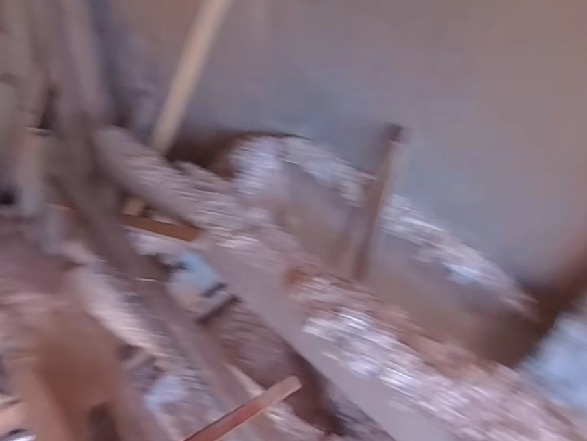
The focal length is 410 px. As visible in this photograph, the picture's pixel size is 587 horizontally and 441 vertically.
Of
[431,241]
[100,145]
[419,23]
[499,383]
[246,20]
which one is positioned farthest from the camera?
[100,145]

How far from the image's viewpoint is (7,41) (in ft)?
4.308

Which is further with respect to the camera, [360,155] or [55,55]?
[55,55]

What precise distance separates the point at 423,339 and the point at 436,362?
0.145 feet

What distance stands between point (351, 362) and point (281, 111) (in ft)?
1.980

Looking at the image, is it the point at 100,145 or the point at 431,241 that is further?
the point at 100,145

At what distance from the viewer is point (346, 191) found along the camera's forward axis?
3.004 feet

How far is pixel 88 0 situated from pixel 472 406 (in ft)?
4.455

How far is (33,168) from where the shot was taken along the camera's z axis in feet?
4.821

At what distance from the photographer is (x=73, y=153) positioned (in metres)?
1.244

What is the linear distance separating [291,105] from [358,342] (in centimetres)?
59.3

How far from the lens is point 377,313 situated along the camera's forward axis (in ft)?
2.255

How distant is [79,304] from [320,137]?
2.050 feet

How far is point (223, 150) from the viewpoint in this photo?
118.3cm

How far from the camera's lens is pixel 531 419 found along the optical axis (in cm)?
52.9

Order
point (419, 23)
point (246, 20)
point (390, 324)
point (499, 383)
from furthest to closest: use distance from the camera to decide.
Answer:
1. point (419, 23)
2. point (246, 20)
3. point (390, 324)
4. point (499, 383)

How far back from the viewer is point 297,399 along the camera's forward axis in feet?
3.520

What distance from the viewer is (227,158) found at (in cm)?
119.2

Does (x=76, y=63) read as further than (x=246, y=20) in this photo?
Yes

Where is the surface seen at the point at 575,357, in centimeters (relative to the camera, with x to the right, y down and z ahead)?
(43.9, 21.3, 63.3)

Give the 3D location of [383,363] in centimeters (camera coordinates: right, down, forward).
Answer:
(12.9, 20.4, 58.3)

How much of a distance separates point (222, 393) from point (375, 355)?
10.72 inches

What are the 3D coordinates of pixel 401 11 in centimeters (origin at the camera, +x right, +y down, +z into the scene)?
(25.8, -49.7, 96.8)
